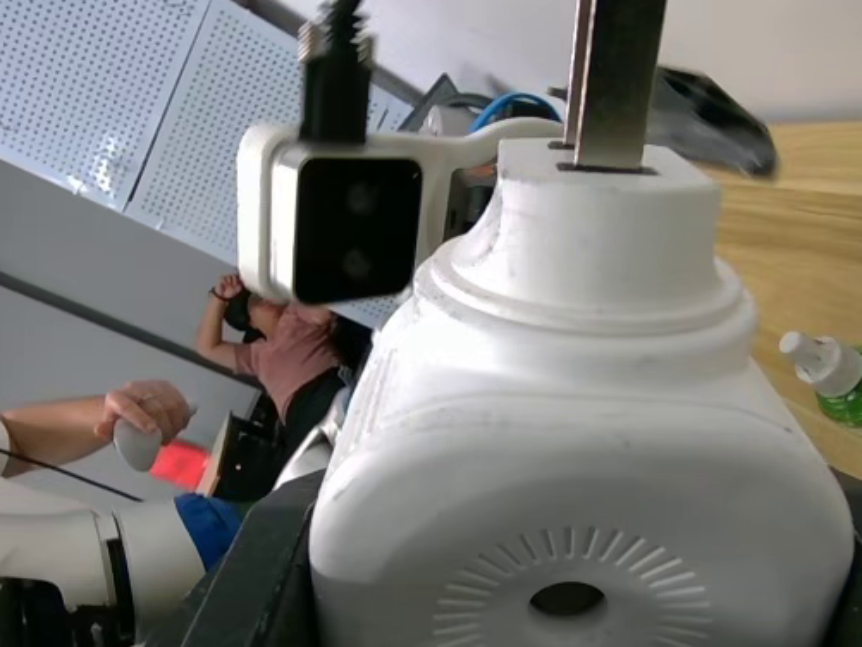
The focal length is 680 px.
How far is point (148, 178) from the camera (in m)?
1.26
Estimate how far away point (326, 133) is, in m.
0.17
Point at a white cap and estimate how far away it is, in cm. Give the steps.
Location: (826, 363)
Endpoints: (780, 345), (859, 380)
Size in pixels = √((859 - 780)² + (380 - 345)²) = 86 px
True size ≈ 4.3 cm
Depth = focal length × true size / size in pixels = 680 × 4.3 / 86 = 34.0 cm
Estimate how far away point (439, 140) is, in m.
0.19
